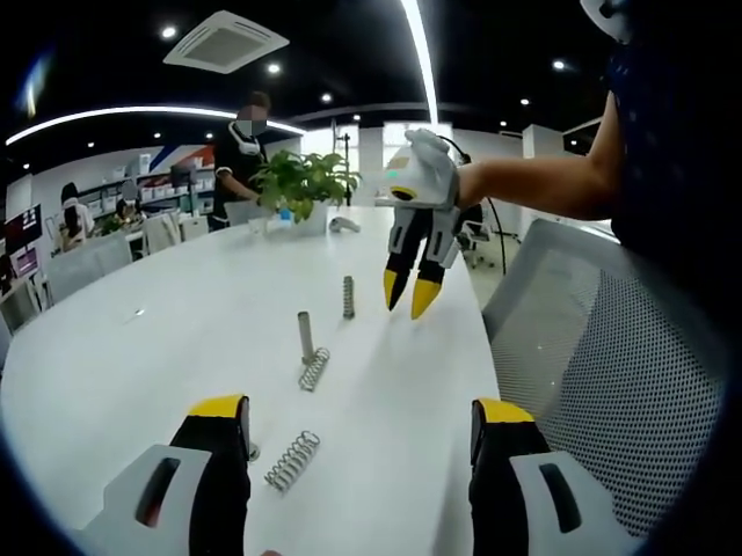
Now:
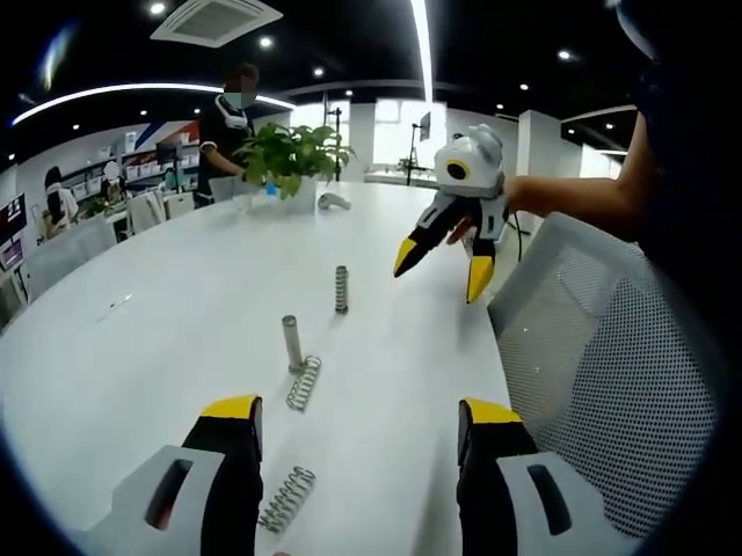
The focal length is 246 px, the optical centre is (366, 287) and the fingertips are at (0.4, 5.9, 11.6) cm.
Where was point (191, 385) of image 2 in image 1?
[201, 384]
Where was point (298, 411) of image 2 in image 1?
[308, 392]
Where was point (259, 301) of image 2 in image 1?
[270, 311]
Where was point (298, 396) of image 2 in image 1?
[309, 380]
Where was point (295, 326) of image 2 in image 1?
[308, 320]
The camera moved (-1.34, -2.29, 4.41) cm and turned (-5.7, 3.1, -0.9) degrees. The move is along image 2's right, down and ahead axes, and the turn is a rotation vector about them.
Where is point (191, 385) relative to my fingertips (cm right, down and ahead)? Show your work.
Match in image 1: (201, 384)
Lens distortion: too large to triangulate
Depth by eye: about 17.5 cm
Right of the camera: about -16.4 cm
Down from the camera: about 9.2 cm
From the fingertips = (right, down, depth) - fingertips = (-16.4, 9.2, 17.5) - (0.4, 5.9, 11.6) = (-16.8, 3.3, 5.9) cm
Between the fingers? no
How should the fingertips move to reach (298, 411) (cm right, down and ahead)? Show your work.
Match in image 1: (308, 392)
Lens distortion: too large to triangulate
Depth by eye: about 17.2 cm
Right of the camera: about -5.3 cm
Down from the camera: about 9.9 cm
From the fingertips = (right, down, depth) - fingertips = (-5.3, 9.9, 17.2) - (0.4, 5.9, 11.6) = (-5.7, 4.0, 5.6) cm
Between the fingers? no
